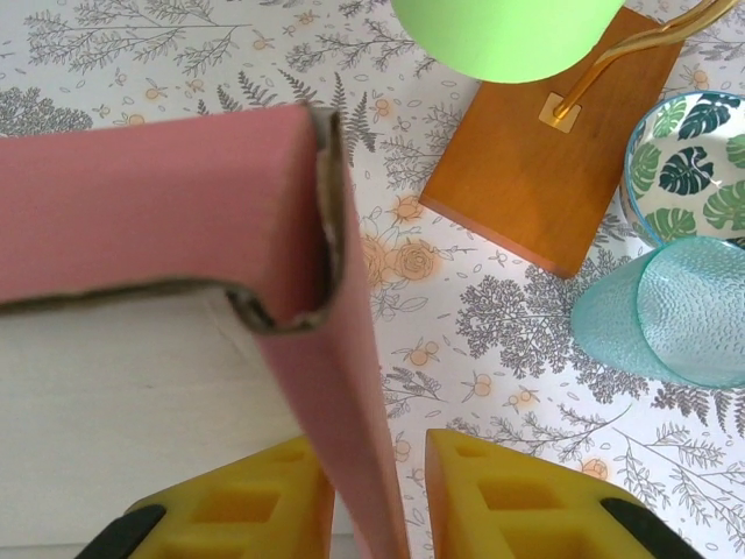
**Distance check: which is farther from the gripper's fingertips, the leaf-patterned bowl seen at (x=683, y=165) or the green shade seen at (x=508, y=41)?**
leaf-patterned bowl

**would the green shade seen at (x=508, y=41) travel farther from the camera or closer to it on its way to the teal tumbler seen at (x=664, y=319)?**
farther

**The green shade seen at (x=508, y=41) is fixed in place; which horizontal direction should the teal tumbler seen at (x=664, y=319) be shifted to reach it?**
left

**Picture-wise, does getting the teal tumbler seen at (x=664, y=319) to the green shade seen at (x=508, y=41) require moving it down or up?**
up

